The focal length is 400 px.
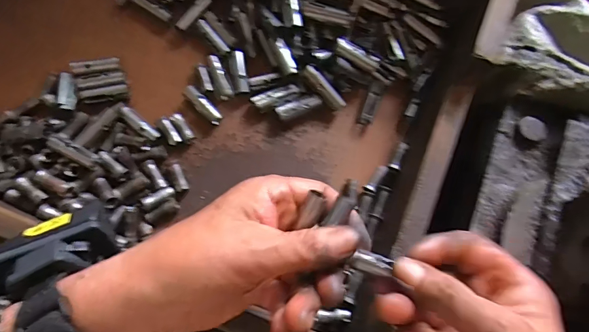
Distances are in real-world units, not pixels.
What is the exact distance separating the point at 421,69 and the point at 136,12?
24.8 centimetres

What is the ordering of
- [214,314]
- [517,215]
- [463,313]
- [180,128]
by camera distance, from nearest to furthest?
[463,313] < [214,314] < [517,215] < [180,128]

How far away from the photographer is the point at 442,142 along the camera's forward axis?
0.291 m

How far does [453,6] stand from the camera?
1.141 feet

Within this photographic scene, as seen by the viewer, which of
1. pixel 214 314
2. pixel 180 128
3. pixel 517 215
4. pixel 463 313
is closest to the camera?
pixel 463 313

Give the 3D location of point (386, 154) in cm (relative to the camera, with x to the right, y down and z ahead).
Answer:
(7.8, -1.0, 34.3)

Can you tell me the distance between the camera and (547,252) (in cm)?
27.5

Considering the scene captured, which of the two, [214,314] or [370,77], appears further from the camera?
[370,77]

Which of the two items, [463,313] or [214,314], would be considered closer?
[463,313]

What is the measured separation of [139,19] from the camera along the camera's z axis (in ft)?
1.137

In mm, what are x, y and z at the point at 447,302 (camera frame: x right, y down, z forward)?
(76, 68, 202)

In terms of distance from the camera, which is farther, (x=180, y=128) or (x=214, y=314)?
(x=180, y=128)

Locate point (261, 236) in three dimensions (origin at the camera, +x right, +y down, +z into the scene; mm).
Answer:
(-17, 36, 206)

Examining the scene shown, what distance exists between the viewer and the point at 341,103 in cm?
33.7

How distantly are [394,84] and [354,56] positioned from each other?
4.3 cm

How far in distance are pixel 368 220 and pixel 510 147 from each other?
0.124 meters

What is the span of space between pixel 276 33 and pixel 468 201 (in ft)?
0.663

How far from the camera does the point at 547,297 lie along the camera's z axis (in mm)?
215

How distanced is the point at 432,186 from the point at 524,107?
0.354 feet

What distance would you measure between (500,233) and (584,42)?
0.173 m

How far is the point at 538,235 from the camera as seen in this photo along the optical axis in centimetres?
28.6

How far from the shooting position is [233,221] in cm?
20.9

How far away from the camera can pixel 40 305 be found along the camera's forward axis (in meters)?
0.193
